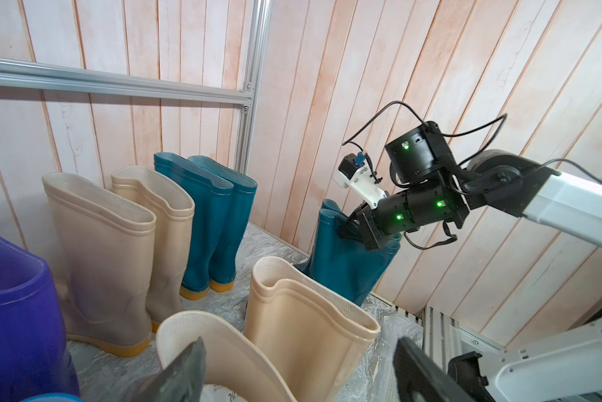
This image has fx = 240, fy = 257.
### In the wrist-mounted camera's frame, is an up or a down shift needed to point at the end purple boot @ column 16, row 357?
down

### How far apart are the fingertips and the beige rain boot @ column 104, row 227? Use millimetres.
325

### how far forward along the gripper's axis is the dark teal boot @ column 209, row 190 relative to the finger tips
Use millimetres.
331

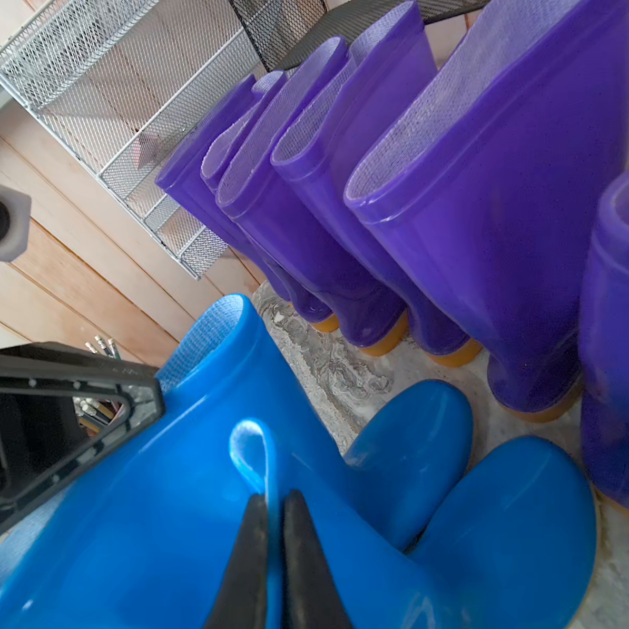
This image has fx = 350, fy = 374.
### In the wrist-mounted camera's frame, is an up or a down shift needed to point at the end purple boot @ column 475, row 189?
up

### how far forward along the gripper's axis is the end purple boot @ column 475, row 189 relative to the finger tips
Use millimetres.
101

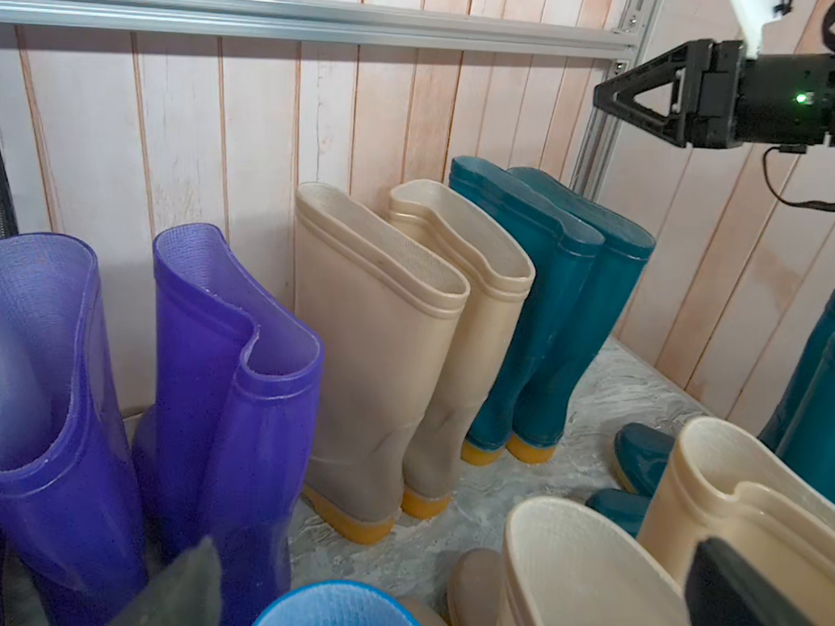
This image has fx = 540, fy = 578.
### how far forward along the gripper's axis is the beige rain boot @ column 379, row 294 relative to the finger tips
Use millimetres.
256

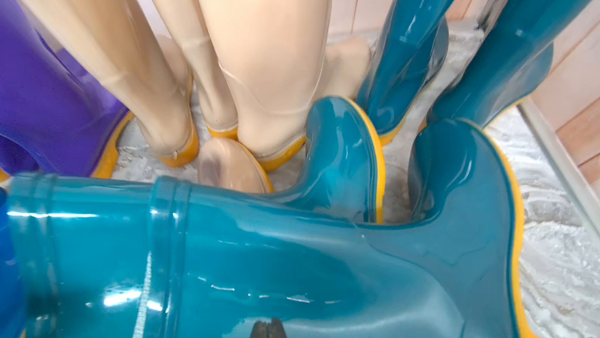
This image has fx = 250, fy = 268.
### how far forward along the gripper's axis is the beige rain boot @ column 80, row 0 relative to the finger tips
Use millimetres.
143

